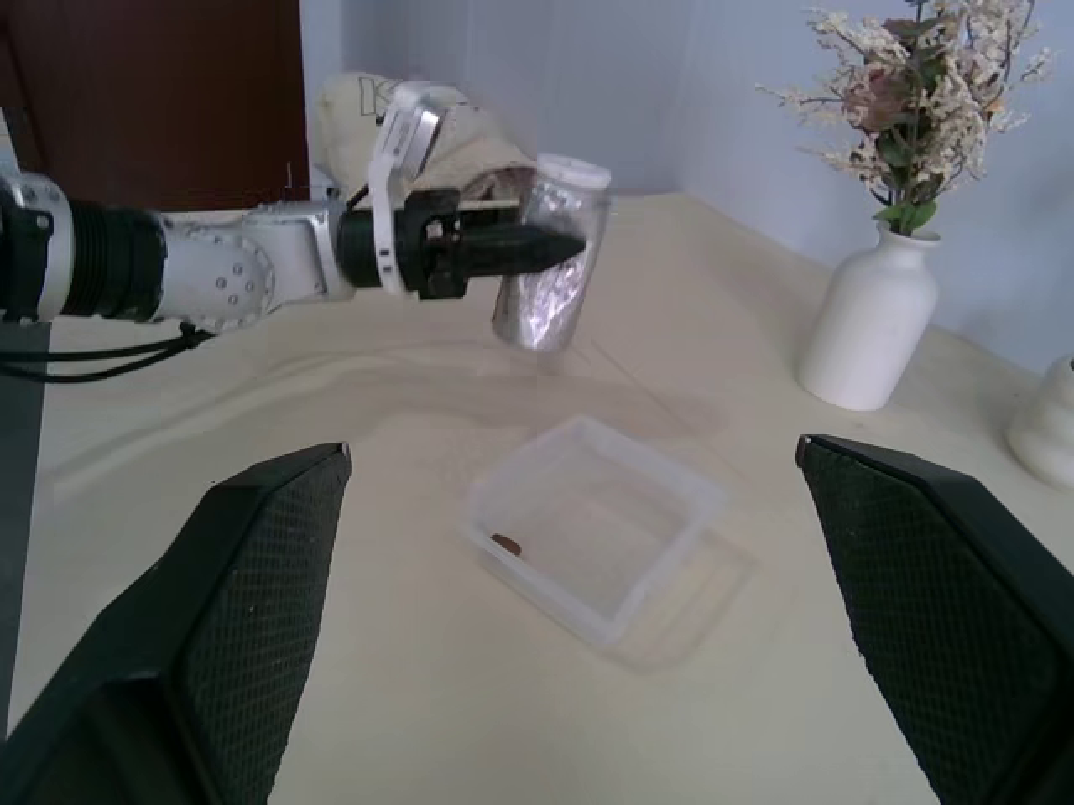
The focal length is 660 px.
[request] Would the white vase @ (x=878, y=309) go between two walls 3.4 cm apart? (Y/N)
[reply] N
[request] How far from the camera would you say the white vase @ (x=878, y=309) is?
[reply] ~51.0 cm
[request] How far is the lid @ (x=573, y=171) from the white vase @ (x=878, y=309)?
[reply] ~28.9 cm
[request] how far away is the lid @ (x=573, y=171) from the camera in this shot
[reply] ~37.1 cm
